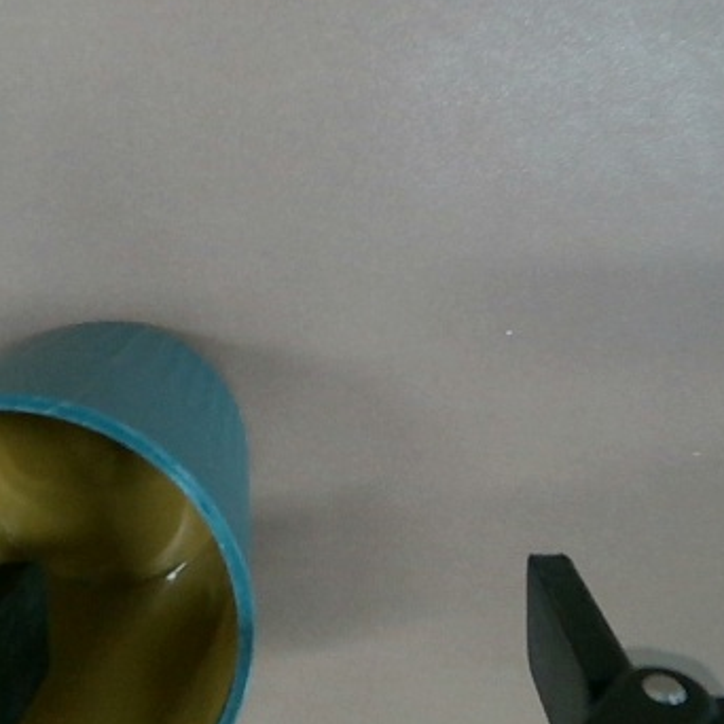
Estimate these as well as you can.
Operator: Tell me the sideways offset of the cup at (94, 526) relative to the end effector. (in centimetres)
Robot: About 5.4 centimetres left, I think.
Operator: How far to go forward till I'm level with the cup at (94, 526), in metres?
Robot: The cup at (94, 526): 0.052 metres.
